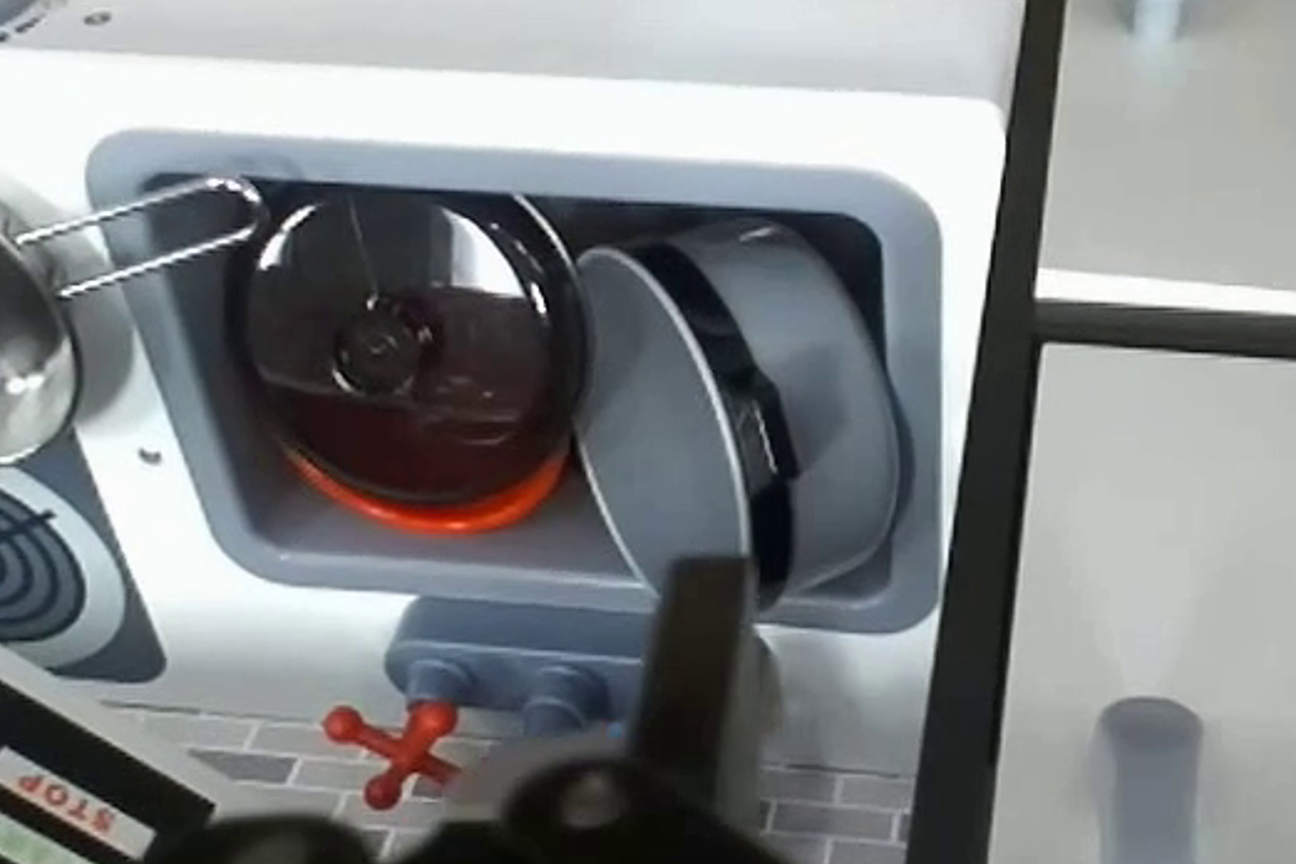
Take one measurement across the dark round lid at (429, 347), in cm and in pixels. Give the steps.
True size ≈ 11.1 cm
Edge pixels: (242, 347), (584, 347)
Size in pixels = 584 − 242 = 342 px
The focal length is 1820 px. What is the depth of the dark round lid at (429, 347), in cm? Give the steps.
Distance = focal length × true size / size in pixels = 1820 × 11.1 / 342 = 59.1 cm
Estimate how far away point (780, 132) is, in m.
0.50
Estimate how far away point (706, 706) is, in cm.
12.8
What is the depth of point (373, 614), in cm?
64.4
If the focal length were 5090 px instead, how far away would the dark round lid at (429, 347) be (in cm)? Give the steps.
Distance = focal length × true size / size in pixels = 5090 × 11.1 / 342 = 165.2 cm
